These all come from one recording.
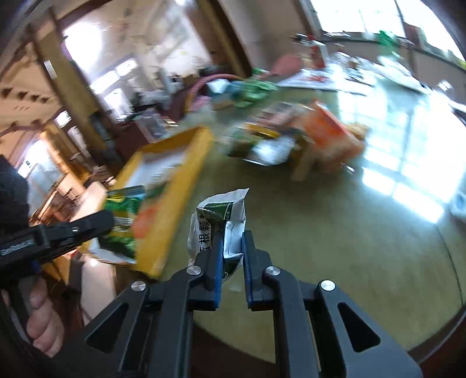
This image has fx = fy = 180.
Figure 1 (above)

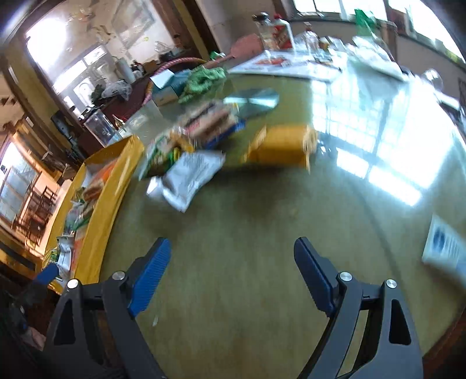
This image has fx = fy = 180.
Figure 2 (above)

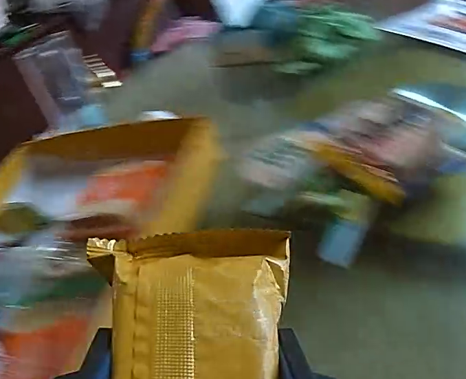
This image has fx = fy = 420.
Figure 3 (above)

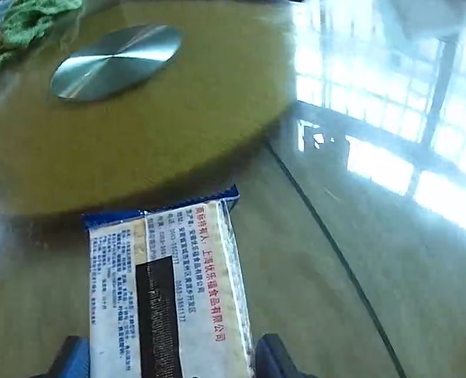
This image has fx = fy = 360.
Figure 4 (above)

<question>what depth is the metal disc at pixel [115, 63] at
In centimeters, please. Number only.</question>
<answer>28.4</answer>
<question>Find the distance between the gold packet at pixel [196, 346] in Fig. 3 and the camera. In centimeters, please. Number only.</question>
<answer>10.1</answer>
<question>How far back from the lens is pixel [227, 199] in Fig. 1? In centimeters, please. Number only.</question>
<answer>12.8</answer>
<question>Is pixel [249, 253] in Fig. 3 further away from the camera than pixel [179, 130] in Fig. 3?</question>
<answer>no</answer>
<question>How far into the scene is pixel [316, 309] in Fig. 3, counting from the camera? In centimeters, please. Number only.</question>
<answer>26.4</answer>
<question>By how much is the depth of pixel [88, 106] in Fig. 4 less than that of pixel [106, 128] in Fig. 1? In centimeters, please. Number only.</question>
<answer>86.5</answer>
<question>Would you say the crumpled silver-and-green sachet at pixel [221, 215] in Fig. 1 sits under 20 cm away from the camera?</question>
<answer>yes</answer>
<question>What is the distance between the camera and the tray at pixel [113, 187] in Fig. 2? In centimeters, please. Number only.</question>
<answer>23.4</answer>
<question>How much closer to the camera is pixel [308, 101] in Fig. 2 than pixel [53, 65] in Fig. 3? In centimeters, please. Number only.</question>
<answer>32.2</answer>
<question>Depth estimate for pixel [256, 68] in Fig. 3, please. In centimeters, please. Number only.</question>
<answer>53.3</answer>
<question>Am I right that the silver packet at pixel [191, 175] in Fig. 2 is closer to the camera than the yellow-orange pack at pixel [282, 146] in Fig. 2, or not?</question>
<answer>no</answer>
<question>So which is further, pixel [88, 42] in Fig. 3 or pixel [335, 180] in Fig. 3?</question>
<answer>pixel [88, 42] in Fig. 3</answer>
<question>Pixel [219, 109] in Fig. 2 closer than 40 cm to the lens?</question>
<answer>yes</answer>
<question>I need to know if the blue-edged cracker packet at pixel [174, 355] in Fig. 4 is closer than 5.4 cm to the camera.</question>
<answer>no</answer>
